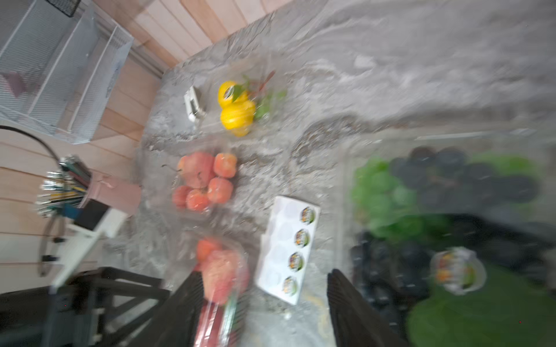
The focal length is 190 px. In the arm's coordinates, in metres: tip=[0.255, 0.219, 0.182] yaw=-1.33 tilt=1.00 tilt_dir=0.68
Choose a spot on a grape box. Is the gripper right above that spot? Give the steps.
Grape box: pixel (436, 192)
Going straight down, the gripper lands at: (348, 270)
Error right in the image ≈ 0.088 m
Error up in the image ≈ 0.055 m
Image right, in the arm's axes = (cos(yaw), sin(yaw)) = (cos(-1.33), sin(-1.33)) = (0.238, -0.971)
Image up, in the arm's axes = (-sin(yaw), cos(yaw)) = (0.971, 0.238)
Move = error right × image right + error up × image up = 0.088 × (0.238, -0.971) + 0.055 × (0.971, 0.238) = (0.074, -0.072) m
New position = tip + move = (0.255, 0.219) + (0.074, -0.072) = (0.329, 0.147) m
Distance to move = √(0.074² + (-0.072)²) = 0.103 m
Lined up (within 0.02 m)? 0.103 ≥ 0.02, so no
